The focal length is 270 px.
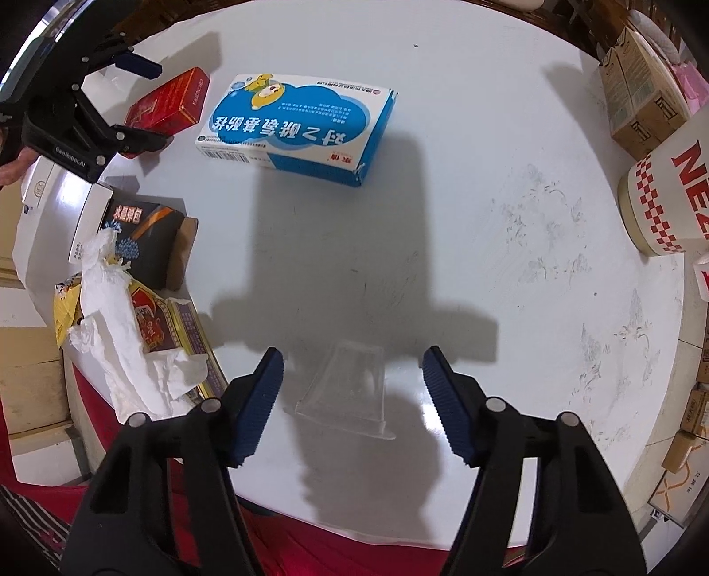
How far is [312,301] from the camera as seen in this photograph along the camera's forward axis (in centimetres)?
12.6

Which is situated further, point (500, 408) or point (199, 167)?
point (199, 167)

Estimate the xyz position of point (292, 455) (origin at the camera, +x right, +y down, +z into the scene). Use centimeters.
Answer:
(-3.3, 9.1, 12.1)

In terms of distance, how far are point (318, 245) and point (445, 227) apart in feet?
0.200

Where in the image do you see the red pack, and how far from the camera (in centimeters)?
(171,104), 13.8 centimeters

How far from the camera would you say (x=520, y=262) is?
0.381 feet

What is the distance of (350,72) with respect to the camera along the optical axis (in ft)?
0.445

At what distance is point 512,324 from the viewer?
11.4 centimetres

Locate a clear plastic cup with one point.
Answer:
(350, 388)

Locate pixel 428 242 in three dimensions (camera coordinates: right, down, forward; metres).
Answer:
(0.034, -0.019, 0.122)

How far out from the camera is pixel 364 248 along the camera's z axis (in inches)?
4.96

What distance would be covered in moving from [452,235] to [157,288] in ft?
0.580

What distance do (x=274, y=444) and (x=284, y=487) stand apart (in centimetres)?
3.1

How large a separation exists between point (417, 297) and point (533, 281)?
6.1 cm

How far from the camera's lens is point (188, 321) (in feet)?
0.445

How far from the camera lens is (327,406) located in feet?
0.397

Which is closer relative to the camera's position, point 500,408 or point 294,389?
point 500,408

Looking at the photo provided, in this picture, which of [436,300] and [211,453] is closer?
[211,453]

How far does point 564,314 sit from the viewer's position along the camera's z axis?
0.363 feet

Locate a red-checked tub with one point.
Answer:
(665, 186)
